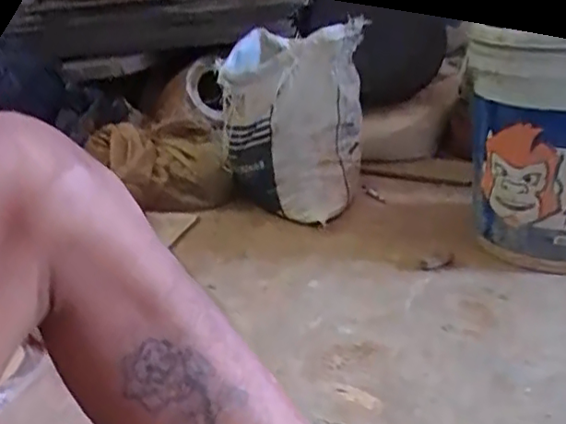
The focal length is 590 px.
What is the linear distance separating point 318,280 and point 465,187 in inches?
14.71

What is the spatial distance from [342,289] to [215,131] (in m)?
0.589

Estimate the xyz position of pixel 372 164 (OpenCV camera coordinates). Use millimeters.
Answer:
(216, -114, 1419)

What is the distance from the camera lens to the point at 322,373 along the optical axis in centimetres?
75.6

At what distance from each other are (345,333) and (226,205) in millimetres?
461

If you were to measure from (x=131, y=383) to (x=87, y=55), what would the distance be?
134.5cm

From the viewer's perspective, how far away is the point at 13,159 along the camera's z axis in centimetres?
34.3

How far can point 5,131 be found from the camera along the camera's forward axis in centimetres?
35.0

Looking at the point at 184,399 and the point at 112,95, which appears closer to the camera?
the point at 184,399

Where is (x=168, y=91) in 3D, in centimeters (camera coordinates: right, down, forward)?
(-29.4, -30.8, 151.0)

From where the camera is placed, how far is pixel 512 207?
881 mm

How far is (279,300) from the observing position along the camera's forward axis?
2.993 ft

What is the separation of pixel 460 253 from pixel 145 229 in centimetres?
73.8

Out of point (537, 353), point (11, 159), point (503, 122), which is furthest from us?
point (503, 122)

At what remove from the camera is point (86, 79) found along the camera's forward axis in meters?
1.496

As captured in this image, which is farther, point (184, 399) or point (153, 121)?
point (153, 121)

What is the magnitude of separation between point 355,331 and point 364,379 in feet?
0.368

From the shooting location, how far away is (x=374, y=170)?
140.8cm

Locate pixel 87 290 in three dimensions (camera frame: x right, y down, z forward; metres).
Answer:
(-0.119, 0.048, 0.358)

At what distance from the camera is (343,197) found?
3.877 ft

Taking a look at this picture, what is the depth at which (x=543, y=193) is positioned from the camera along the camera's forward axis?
2.902 feet

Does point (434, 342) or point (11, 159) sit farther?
point (434, 342)

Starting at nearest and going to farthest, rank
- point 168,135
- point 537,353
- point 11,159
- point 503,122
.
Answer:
point 11,159 → point 537,353 → point 503,122 → point 168,135
